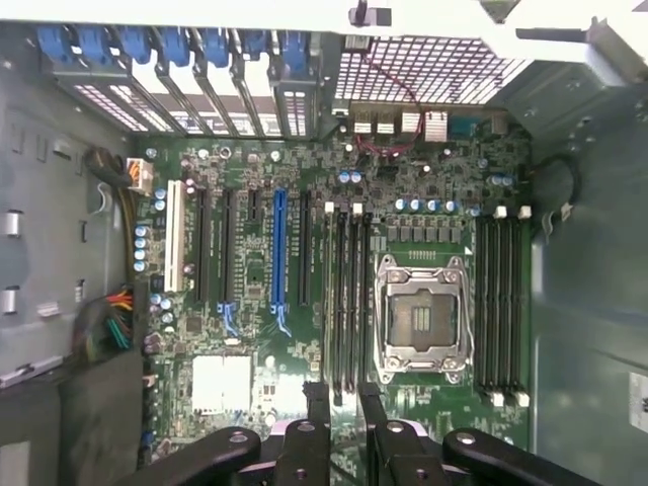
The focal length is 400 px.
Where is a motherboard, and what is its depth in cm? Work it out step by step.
Location: (298, 263)
Endpoints: (151, 299), (527, 288)
Span in the image = √((527 - 151)² + (299 - 288)²) = 376 px
Physical span ≈ 30.4 cm
Distance from the camera = focal length × physical span / span in the image = 400 × 30.4 / 376 = 32.3 cm
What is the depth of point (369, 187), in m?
0.33
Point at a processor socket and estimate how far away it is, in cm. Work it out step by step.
Location: (423, 333)
Endpoints: (423, 267), (423, 372)
Span in the image = 372 - 267 = 105 px
Physical span ≈ 8.3 cm
Distance from the camera = focal length × physical span / span in the image = 400 × 8.3 / 105 = 31.6 cm
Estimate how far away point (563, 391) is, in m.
0.28
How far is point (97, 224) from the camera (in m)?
0.28
